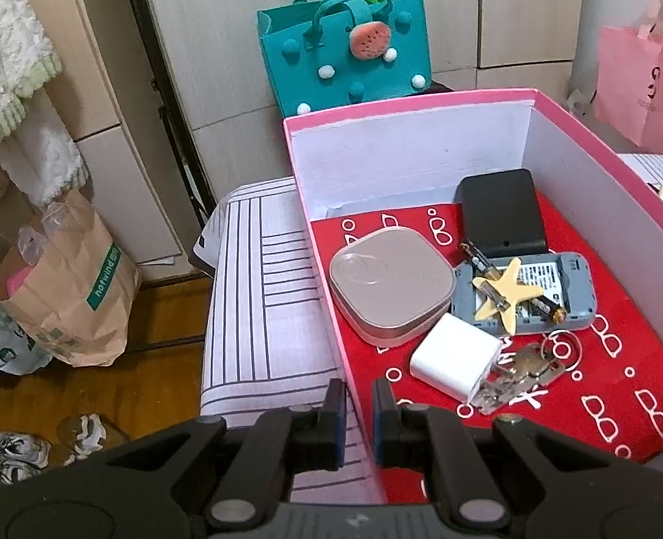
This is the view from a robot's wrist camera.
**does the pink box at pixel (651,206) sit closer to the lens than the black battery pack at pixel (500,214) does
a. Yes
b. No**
a. Yes

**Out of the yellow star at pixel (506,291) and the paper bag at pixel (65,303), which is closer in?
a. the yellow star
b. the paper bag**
a. the yellow star

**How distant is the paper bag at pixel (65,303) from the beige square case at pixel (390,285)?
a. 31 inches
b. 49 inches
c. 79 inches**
a. 31 inches

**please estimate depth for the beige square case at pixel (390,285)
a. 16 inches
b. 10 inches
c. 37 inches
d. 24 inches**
b. 10 inches

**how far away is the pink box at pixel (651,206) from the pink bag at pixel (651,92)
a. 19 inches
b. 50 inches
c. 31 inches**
c. 31 inches

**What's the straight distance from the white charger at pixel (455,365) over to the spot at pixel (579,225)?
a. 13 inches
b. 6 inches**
b. 6 inches

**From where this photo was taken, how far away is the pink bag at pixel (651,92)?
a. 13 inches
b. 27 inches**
b. 27 inches

